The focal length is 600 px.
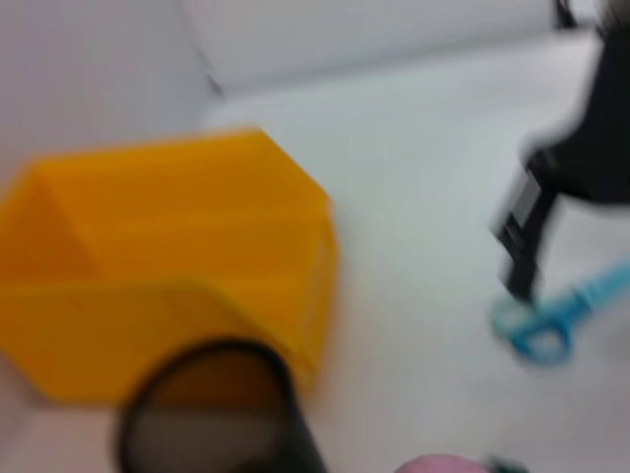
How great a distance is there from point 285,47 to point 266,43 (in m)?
0.038

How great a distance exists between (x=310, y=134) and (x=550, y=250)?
0.797ft

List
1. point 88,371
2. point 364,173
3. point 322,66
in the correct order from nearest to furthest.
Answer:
point 88,371 → point 364,173 → point 322,66

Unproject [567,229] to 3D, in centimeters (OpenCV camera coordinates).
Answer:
(16.3, -0.6, 38.0)

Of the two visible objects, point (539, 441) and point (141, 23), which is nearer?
point (539, 441)

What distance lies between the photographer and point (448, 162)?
1.501 ft

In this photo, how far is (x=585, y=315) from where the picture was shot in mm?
310

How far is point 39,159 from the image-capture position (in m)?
0.440

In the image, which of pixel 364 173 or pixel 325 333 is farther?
pixel 364 173

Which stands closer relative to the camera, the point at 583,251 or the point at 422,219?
the point at 583,251

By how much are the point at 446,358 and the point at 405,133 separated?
0.224 metres

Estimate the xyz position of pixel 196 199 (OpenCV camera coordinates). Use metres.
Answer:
(-0.077, -0.027, 0.415)

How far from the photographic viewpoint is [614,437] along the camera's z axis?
28.3 cm

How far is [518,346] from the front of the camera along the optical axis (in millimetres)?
325

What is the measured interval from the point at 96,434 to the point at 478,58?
1.444 feet

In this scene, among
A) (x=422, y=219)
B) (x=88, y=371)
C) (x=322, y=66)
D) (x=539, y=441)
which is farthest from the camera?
(x=322, y=66)

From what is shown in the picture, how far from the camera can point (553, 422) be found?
11.66 inches

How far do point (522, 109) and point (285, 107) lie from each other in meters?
0.218

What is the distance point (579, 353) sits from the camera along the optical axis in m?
0.319

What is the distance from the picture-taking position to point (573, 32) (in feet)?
1.775

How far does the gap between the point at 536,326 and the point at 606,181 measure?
0.119 m

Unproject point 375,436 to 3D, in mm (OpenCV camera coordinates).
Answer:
(35, 103, 315)

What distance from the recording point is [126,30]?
620mm
